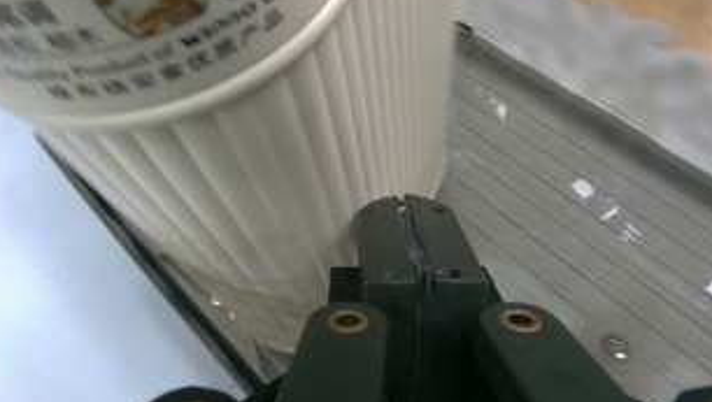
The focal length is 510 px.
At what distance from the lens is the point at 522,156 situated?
0.604 ft

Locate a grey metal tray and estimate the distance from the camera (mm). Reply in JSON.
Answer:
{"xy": [608, 245], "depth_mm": 164}

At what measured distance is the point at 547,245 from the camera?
0.17 m

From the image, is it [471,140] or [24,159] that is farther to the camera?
[24,159]

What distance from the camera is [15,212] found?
197mm

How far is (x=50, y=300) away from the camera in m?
0.18

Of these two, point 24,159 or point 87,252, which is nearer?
point 87,252

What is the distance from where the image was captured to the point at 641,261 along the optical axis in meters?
0.16

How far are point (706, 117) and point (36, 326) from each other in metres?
0.23

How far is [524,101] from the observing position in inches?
7.71

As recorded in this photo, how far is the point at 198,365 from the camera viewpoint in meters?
0.16

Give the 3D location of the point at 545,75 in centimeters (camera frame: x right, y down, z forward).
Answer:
(7.5, -5.0, 20.0)

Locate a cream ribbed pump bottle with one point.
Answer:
(250, 105)

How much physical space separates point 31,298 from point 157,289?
46 millimetres

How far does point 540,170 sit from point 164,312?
0.14 meters

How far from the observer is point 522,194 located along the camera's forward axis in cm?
17.7

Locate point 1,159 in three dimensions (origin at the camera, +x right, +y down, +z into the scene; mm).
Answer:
(-149, -18, 211)

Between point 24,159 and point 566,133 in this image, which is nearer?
point 566,133

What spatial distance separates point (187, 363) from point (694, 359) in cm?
15.3
